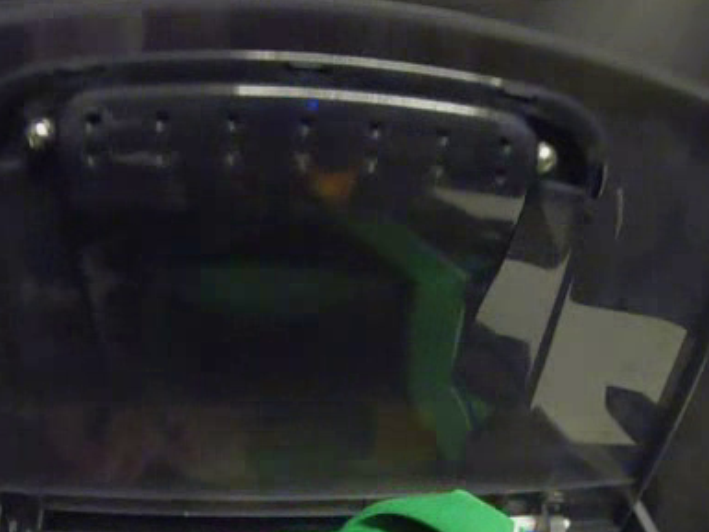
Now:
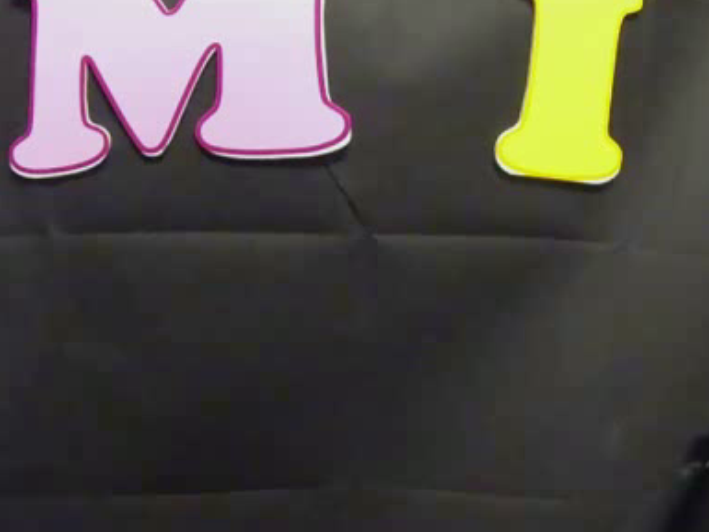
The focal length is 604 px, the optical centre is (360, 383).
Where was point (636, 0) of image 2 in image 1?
out of view
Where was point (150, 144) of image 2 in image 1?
out of view
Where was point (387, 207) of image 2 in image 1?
out of view
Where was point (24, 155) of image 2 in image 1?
out of view
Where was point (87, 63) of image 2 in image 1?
out of view
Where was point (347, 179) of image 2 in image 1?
out of view
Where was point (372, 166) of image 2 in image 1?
out of view
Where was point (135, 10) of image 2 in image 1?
out of view
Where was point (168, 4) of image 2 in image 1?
out of view
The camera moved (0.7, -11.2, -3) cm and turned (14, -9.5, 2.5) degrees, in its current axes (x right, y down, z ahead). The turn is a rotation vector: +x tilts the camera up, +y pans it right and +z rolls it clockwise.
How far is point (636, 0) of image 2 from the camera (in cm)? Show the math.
Same point in image 1: out of view, so can't triangulate
Depth by eye: about 48.1 cm
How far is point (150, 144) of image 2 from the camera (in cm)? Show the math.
Same point in image 1: out of view, so can't triangulate
Depth by eye: about 51.9 cm
